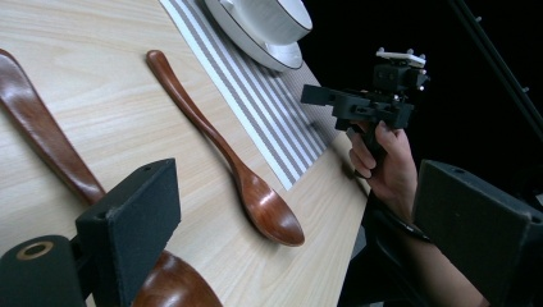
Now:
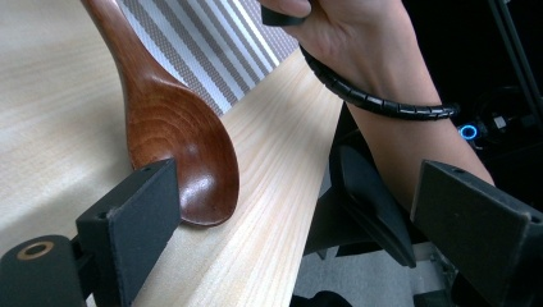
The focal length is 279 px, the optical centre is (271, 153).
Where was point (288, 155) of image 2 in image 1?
[333, 212]
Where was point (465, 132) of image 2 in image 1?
hidden
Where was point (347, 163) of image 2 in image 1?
[378, 225]
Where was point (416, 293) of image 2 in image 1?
out of view
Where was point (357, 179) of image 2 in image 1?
[387, 239]
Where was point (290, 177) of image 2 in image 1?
[334, 226]
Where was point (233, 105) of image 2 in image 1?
[299, 177]
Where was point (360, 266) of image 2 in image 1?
out of view
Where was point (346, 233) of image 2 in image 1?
[380, 290]
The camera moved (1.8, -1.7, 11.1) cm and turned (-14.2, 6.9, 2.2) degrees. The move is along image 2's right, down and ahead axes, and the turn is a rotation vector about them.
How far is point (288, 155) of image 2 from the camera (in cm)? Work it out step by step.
Same point in image 1: (333, 212)
Lens distortion: small
Corrected for the turn = (333, 212) rotated by (14.2, -6.9, -2.2) degrees = (298, 140)
Parallax in y = 140 − 155 = -15 px
Pixels from centre = 140 − 153 = -13 px
Depth = (focal length × move down − pixels from centre × move ahead) / parallax = (279 × (-1.7) − (-13) × 11.1) / (-15) = (-474.3 − (-144.3)) / (-15) = -330 / (-15) = 22.0 cm
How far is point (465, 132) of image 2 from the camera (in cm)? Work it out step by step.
Same point in image 1: hidden, so can't triangulate
Estimated depth ≈ 111.3 cm
